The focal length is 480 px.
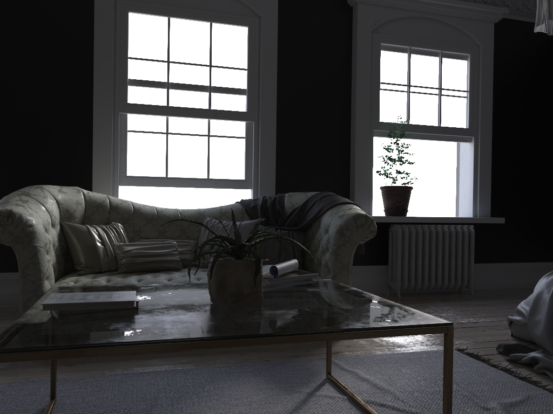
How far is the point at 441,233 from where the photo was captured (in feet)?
17.8

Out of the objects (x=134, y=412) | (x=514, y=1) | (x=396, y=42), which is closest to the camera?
(x=134, y=412)

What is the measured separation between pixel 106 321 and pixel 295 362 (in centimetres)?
163

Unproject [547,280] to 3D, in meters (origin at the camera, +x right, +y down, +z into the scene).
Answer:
(1.94, 0.46, 3.43)

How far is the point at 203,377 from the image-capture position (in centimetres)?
268

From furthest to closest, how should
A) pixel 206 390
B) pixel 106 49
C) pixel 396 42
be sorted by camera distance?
pixel 396 42 → pixel 106 49 → pixel 206 390

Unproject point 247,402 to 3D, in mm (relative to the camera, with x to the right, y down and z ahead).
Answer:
(-144, 911, 2337)

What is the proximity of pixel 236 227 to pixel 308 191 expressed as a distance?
3585mm

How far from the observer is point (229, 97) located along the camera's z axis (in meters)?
5.04

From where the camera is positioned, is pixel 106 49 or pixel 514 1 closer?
pixel 106 49

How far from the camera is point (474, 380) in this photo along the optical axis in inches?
106

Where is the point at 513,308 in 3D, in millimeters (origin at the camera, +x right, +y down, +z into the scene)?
(2409, 931, 4860)

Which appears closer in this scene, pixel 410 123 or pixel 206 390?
pixel 206 390

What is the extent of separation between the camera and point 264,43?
200 inches

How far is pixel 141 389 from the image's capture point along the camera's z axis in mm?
2491

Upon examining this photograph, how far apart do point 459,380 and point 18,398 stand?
91.4 inches

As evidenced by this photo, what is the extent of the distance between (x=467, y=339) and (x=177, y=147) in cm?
325

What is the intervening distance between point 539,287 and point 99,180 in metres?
3.90

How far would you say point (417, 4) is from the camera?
5.52 m

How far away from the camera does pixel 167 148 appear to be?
4.92 metres

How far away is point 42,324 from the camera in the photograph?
155 centimetres

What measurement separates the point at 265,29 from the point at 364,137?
159 centimetres

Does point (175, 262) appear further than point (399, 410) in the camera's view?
Yes
